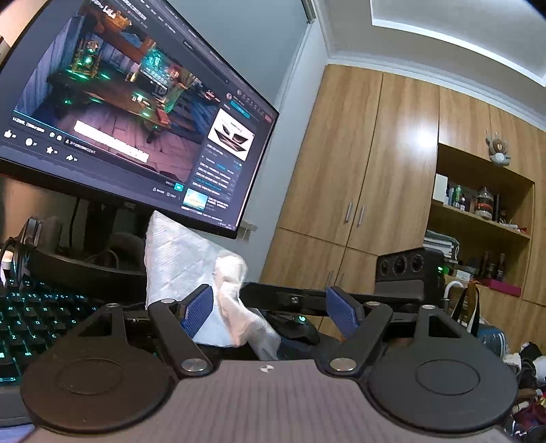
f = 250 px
sensor-to-point at [403, 317] distance	0.10 m
estimated depth of the point at [318, 14]	1.23 m
range the point at [422, 177] to the point at [374, 34]	1.08 m
